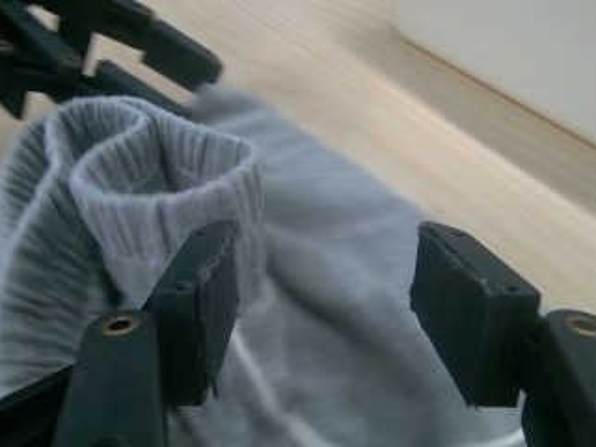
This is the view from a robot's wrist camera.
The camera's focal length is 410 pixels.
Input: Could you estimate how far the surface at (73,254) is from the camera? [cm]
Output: Around 13.6 cm.
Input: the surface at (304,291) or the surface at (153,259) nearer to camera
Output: The surface at (153,259).
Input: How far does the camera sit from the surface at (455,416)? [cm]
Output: Around 11.3 cm.
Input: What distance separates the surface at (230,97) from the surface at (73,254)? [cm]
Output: Around 15.0 cm.
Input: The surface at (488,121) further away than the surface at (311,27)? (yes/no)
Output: No.
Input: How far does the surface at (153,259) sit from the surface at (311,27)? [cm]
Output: Around 25.6 cm.
